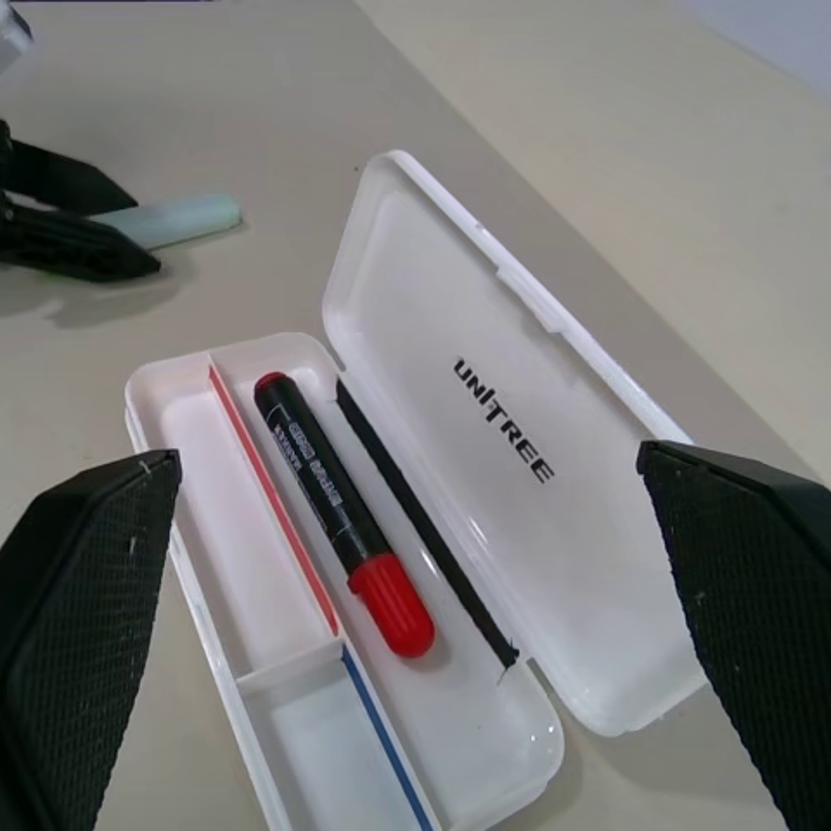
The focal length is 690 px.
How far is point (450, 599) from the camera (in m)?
0.236
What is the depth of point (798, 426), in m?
0.325
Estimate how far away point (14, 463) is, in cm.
26.3
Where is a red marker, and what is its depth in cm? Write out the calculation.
Position in the image: (376, 575)
Edge pixels: (324, 526), (365, 502)
Size in pixels = √((365 - 324)² + (526 - 502)²) = 48 px
Physical size ≈ 1.6 cm
Depth = focal length × physical size / size in pixels = 690 × 1.6 / 48 = 23.0 cm
